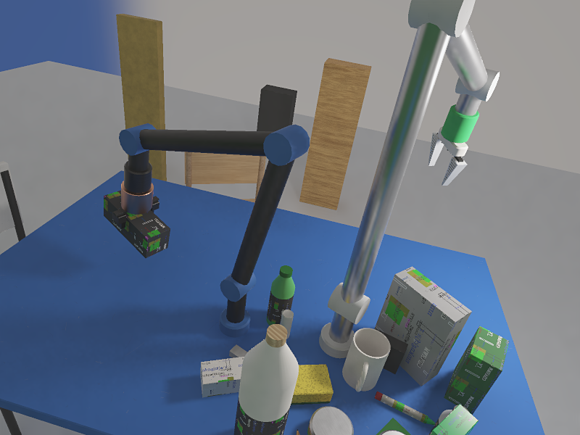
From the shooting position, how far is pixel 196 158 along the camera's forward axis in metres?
2.00

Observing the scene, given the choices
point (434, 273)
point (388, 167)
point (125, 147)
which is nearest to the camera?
point (388, 167)

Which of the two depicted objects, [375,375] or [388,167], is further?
[375,375]

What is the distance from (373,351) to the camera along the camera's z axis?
89.8cm

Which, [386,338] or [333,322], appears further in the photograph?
[333,322]

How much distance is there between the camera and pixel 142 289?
3.356 feet

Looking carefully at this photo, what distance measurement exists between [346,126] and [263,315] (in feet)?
6.83

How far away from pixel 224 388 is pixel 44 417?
33.2 centimetres

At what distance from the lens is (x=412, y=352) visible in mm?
895

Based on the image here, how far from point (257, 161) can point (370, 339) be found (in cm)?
139.3

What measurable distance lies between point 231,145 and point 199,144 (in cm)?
7.8

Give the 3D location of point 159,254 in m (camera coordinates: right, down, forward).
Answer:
(-0.380, 0.108, 1.146)

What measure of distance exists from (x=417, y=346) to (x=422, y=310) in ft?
0.31

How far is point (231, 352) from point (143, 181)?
434 millimetres

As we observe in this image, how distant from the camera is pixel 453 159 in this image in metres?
0.99

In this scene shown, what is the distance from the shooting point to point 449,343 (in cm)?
84.2

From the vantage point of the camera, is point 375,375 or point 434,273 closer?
point 375,375

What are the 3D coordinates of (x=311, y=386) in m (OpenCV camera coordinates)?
(0.044, 0.349, 0.813)

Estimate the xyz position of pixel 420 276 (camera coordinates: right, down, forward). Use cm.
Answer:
(29.4, 13.3, 89.1)

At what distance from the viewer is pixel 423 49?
58.7cm

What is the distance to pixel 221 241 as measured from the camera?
1.24 metres

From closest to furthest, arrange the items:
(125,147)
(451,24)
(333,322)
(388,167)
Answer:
(451,24), (388,167), (125,147), (333,322)

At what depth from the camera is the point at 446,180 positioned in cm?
103.6
